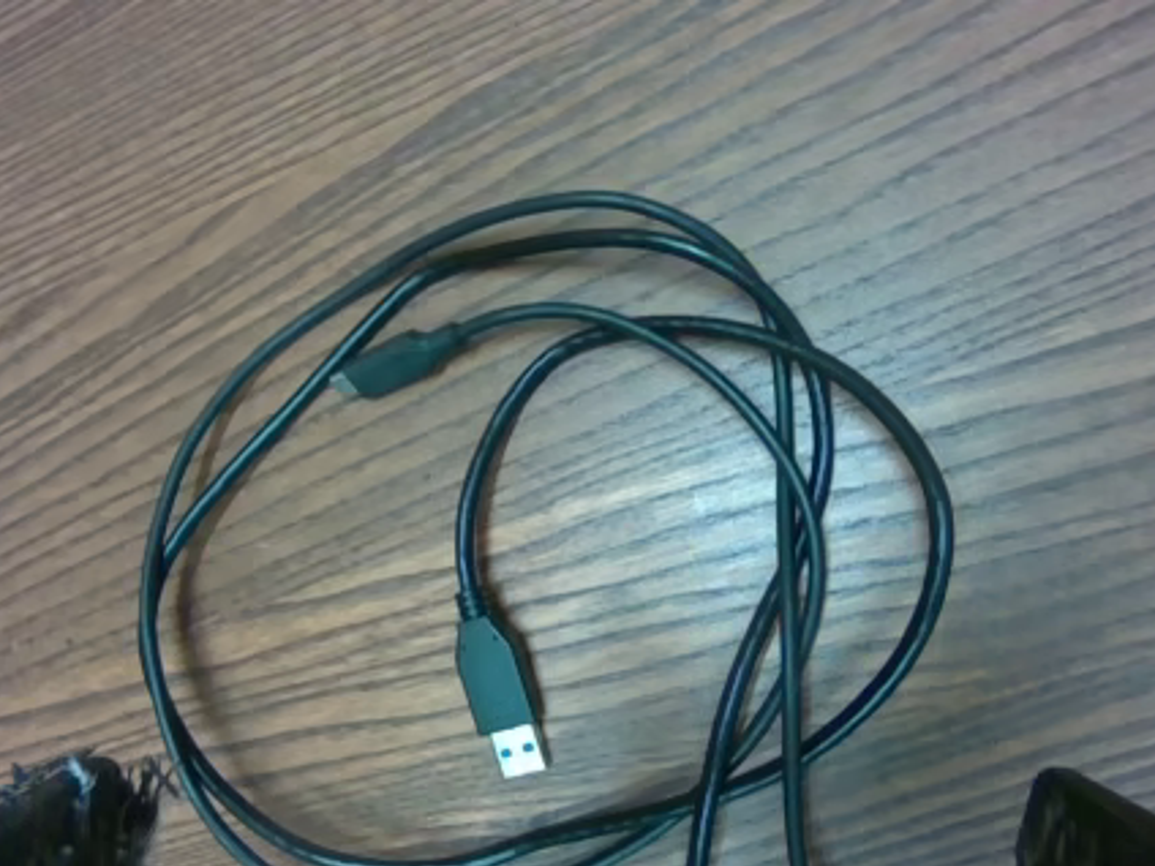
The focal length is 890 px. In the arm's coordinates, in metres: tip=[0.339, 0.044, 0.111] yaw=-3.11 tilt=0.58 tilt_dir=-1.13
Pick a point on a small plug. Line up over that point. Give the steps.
Small plug: at (488, 652)
Going straight down, the gripper lands at: (721, 684)
Gap right in the picture ≈ -0.057 m
Gap up in the picture ≈ 0.006 m
Picture right, in the arm's axes = (cos(yaw), sin(yaw)) = (cos(-3.11), sin(-3.11)) = (-1.000, -0.032)
Picture up, in the arm's axes = (-sin(yaw), cos(yaw)) = (0.032, -1.000)
Move = gap right × picture right + gap up × picture up = -0.057 × (-1.000, -0.032) + 0.006 × (0.032, -1.000) = (0.057, -0.004) m
Goal = tip + move = (0.339, 0.044) + (0.057, -0.004) = (0.396, 0.040) m
Distance to move = √(0.057² + (-0.004)²) = 0.057 m
Lined up before moving (within 0.02 m)? 0.057 ≥ 0.02, so no
